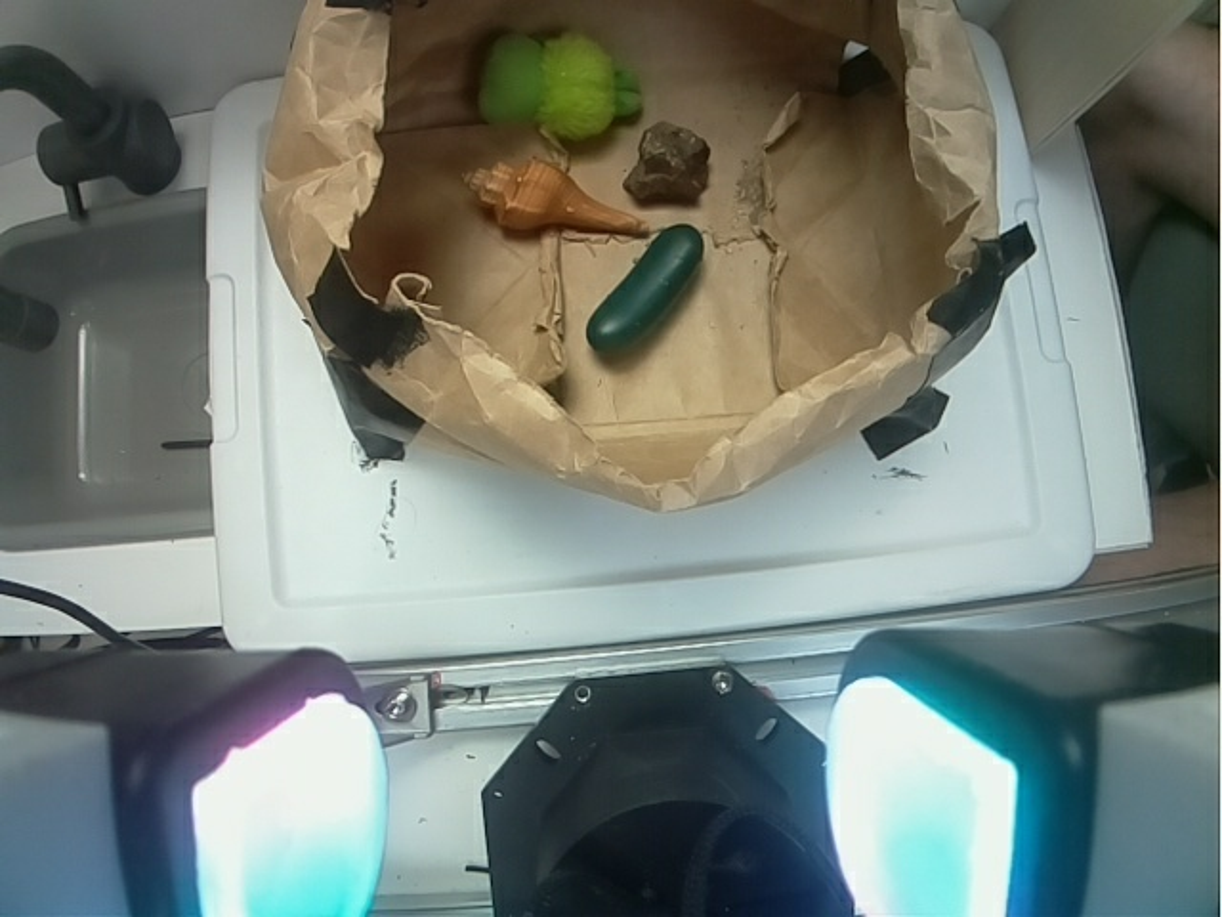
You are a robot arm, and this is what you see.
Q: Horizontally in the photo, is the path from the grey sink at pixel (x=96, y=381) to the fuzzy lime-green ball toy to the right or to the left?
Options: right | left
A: right
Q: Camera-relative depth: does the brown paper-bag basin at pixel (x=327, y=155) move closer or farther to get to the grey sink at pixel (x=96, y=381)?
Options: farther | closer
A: farther
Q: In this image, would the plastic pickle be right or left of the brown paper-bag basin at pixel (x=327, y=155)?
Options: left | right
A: right
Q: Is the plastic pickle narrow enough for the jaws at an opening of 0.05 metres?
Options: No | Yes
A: Yes
